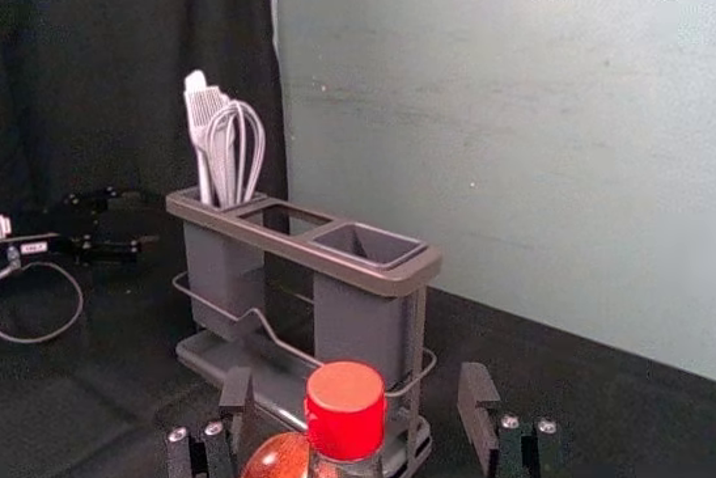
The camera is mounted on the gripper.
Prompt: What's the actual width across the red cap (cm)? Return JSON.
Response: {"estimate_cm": 2.8}

